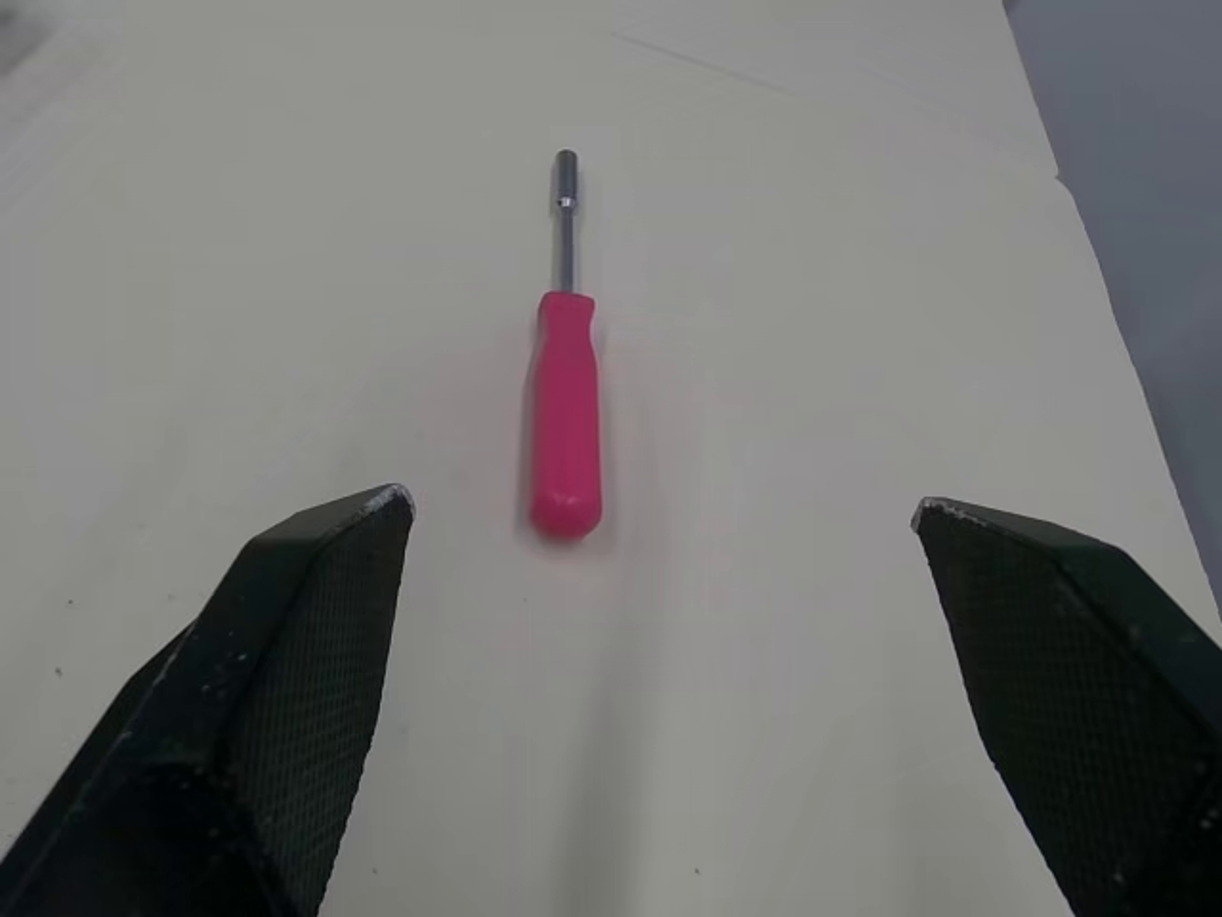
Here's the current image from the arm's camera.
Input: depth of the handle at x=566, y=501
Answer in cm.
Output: 19.9 cm
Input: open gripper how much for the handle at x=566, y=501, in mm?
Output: 19 mm
